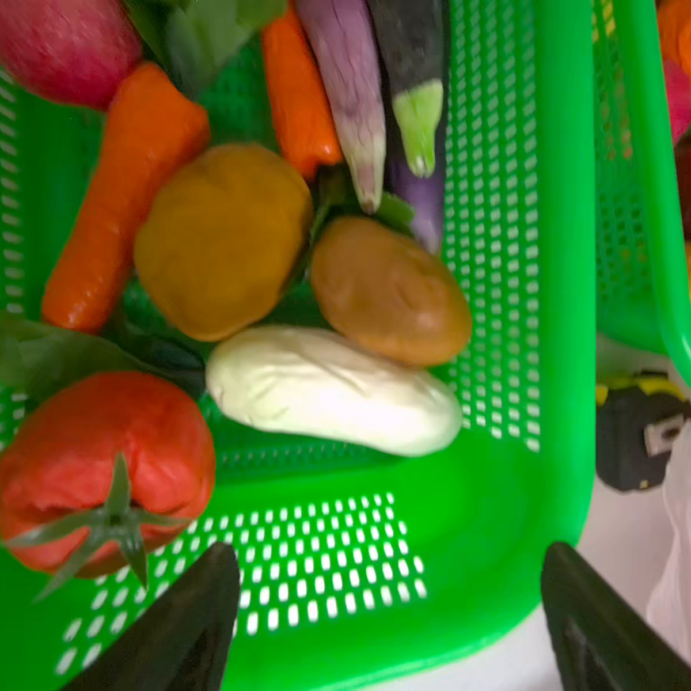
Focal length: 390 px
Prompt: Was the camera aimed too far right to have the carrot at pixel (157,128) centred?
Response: yes

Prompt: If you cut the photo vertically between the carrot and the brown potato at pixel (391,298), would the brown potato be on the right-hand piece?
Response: yes

